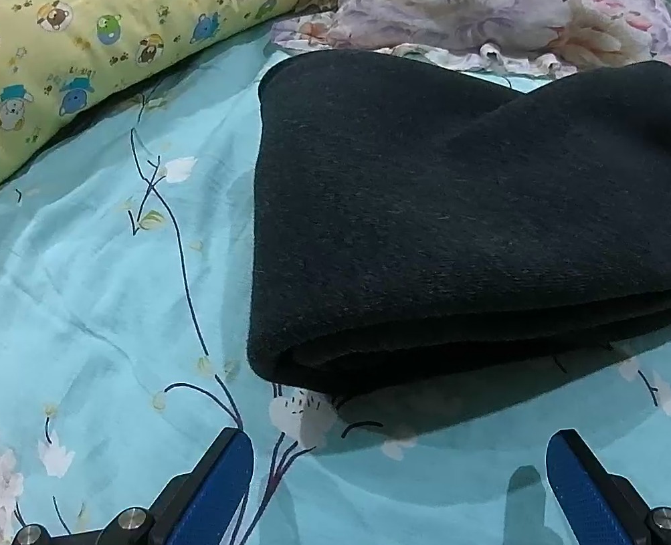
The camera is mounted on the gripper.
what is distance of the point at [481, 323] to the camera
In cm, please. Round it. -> Approximately 11 cm
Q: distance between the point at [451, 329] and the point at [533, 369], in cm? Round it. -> Approximately 6 cm
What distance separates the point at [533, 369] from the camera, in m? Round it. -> Approximately 0.14 m
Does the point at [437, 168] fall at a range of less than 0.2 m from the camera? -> Yes
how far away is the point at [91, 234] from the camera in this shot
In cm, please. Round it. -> Approximately 22 cm
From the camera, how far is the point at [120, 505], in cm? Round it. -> Approximately 12 cm
